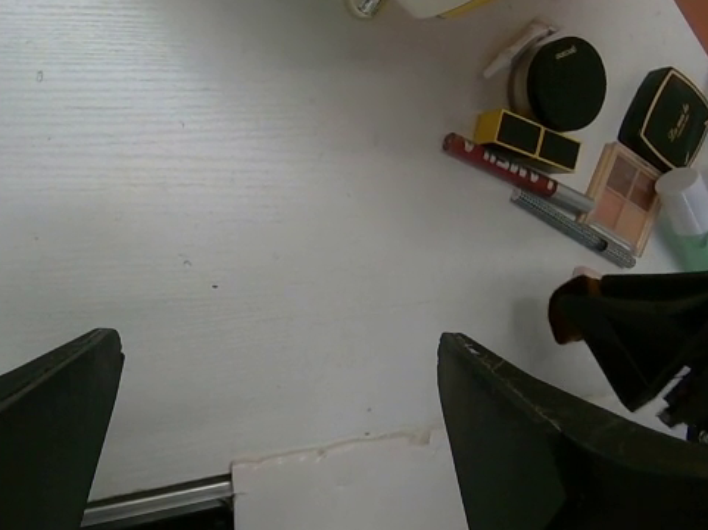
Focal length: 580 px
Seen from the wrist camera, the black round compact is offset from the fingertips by 7.0 inches to the right.
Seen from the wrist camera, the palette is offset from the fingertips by 10.0 inches to the right.
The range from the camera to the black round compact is 15.0 inches.
